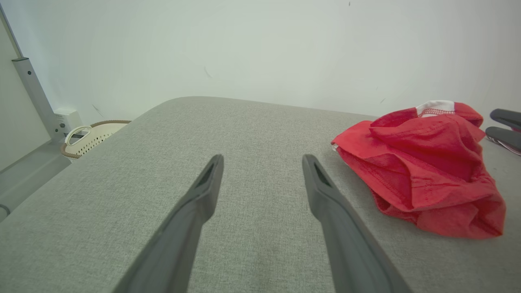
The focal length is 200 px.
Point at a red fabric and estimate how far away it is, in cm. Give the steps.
Location: (413, 155)
Endpoints: (401, 110), (433, 232)
Span in the image = sqrt((433 - 401)^2 + (232 - 110)^2) = 126 px
True span ≈ 13.2 cm
Distance = focal length * true span / span in the image = 200 * 13.2 / 126 = 21.0 cm
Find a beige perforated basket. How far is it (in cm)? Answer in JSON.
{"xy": [102, 129], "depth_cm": 68.6}
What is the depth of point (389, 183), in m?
0.189
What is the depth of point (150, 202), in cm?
20.4
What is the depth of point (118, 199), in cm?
20.6
